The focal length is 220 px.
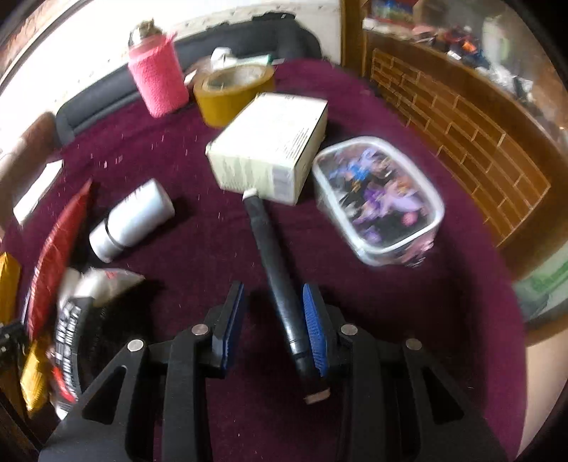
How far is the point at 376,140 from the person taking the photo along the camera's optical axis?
14.9cm

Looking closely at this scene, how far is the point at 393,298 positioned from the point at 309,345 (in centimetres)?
6.1

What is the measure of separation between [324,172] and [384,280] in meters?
0.083

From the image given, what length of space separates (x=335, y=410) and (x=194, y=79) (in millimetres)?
444

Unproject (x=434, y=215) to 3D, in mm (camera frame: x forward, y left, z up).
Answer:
(104, -95, 11)

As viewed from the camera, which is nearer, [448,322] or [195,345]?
[195,345]

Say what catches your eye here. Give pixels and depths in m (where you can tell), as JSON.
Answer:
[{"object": "black pen", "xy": [274, 262], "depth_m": 0.126}, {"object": "clear box", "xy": [382, 198]}]

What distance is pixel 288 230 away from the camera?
15.1 cm

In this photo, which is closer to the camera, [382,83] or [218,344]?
[218,344]

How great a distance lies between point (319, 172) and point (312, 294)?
0.280 ft

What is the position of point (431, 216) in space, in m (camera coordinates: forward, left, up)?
(0.104, -0.094, 0.010)

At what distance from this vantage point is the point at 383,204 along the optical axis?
0.395 ft

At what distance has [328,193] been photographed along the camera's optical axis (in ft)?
0.450

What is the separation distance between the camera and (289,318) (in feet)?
0.351

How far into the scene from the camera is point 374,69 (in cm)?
76.3

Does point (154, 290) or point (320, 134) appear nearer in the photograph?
point (154, 290)

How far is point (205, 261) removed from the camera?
144mm

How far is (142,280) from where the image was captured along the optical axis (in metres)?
0.132
